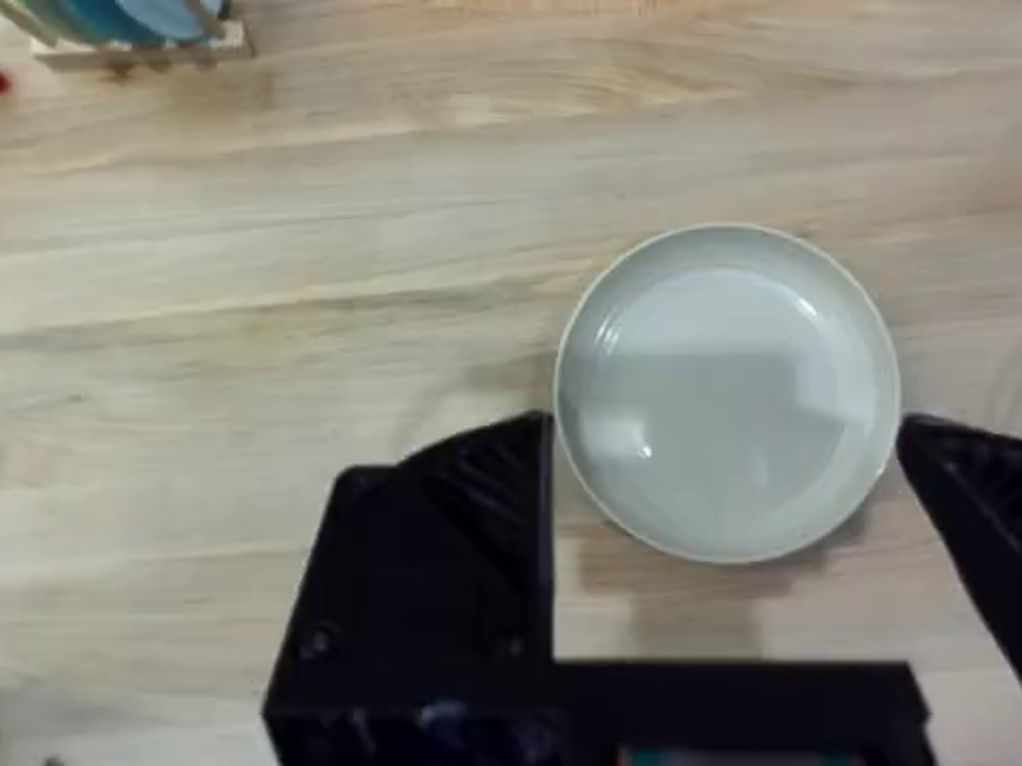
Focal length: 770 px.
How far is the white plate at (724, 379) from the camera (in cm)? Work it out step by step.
Actual size ≈ 18.2 cm
Opposite edges: (554, 394), (899, 394)
Size in pixels = 899 − 554 = 345 px
Distance from the camera = focal length × actual size / size in pixels = 770 × 18.2 / 345 = 40.6 cm
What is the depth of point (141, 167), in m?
0.465
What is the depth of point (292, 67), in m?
0.462
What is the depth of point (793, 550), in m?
0.399
